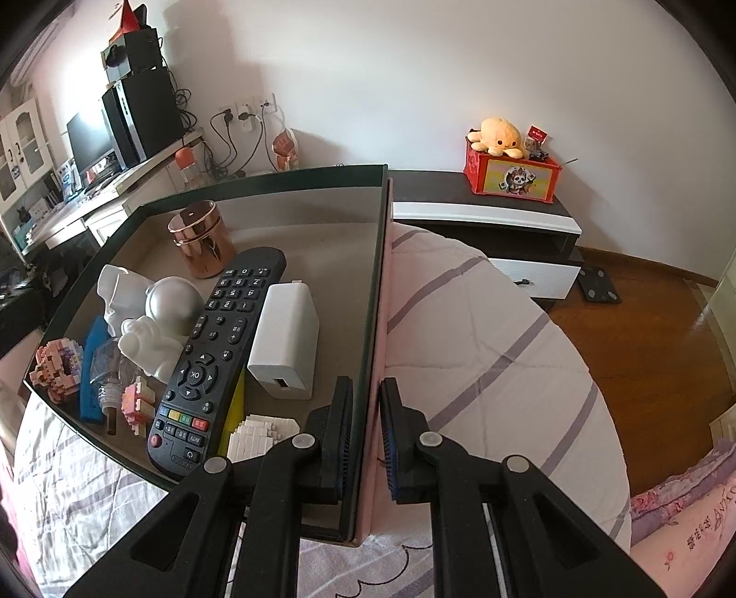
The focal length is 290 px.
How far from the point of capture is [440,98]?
839mm

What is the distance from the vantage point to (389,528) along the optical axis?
0.10m

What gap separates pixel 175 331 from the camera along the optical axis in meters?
0.14

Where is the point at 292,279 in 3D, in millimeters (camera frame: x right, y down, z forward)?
(-54, -14, 202)

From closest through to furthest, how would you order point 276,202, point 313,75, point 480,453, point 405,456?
point 405,456
point 480,453
point 276,202
point 313,75

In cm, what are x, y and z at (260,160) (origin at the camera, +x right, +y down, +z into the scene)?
(-45.2, -59.5, 105.4)

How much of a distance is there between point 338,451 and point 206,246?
194 millimetres

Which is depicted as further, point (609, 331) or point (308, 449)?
point (609, 331)

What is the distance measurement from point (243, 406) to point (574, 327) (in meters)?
1.25

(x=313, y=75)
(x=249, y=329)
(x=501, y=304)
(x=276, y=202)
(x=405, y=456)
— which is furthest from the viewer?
(x=313, y=75)

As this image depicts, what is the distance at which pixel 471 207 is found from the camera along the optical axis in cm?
84.5

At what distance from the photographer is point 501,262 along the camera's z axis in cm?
88.9

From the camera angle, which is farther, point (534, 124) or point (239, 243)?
point (534, 124)

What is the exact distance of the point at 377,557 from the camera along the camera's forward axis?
8.7 centimetres

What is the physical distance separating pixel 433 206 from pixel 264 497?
0.91 meters

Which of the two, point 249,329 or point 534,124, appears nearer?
point 249,329

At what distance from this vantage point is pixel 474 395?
136 millimetres

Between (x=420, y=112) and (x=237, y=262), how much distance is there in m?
1.02

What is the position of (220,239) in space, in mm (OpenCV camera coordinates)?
(-119, -49, 207)

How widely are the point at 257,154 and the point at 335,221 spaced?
1.05 meters

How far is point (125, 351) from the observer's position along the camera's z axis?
0.11 metres

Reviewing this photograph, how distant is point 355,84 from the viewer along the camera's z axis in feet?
2.73

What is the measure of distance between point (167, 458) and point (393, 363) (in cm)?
12.8
